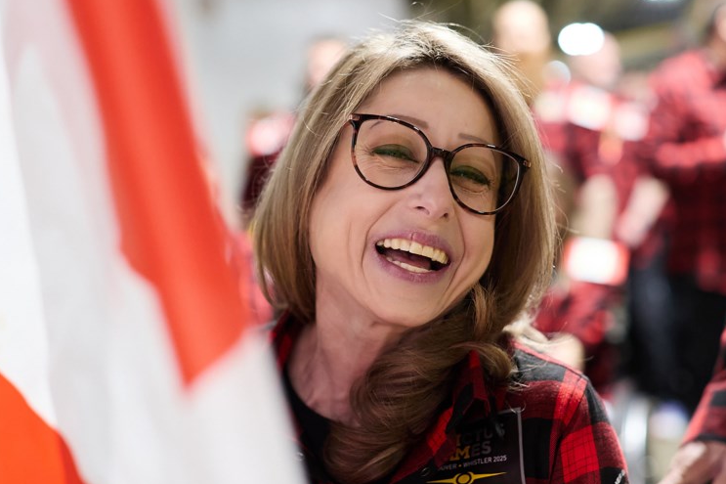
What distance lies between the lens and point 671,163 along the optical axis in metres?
3.57

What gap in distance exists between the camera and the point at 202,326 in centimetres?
81

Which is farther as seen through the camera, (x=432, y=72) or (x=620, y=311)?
(x=620, y=311)

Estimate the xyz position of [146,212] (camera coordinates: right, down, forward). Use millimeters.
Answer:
(-193, -26, 810)

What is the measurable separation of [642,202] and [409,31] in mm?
3062

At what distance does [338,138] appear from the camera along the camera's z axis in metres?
1.31

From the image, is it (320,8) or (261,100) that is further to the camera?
(320,8)

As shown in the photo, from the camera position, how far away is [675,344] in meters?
3.60

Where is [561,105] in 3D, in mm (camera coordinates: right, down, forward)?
(801, -552, 3626)

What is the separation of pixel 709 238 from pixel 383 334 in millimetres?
2588

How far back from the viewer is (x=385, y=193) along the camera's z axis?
4.06 ft

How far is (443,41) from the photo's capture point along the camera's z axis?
132cm

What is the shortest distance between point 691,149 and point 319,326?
2.59m

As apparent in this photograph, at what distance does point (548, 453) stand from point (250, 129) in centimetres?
291

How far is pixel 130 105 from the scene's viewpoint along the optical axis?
809 mm

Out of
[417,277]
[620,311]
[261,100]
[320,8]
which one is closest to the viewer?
[417,277]

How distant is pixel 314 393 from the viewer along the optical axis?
1378 mm

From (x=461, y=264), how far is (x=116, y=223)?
0.57 metres

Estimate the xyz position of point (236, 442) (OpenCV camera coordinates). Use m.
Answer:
(-0.11, 0.17, 0.78)

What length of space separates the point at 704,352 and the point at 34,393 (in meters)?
3.16

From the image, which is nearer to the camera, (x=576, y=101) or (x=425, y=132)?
(x=425, y=132)

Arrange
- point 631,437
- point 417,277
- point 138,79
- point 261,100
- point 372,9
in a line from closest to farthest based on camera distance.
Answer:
point 138,79 → point 417,277 → point 631,437 → point 261,100 → point 372,9

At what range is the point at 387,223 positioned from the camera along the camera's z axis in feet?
4.03
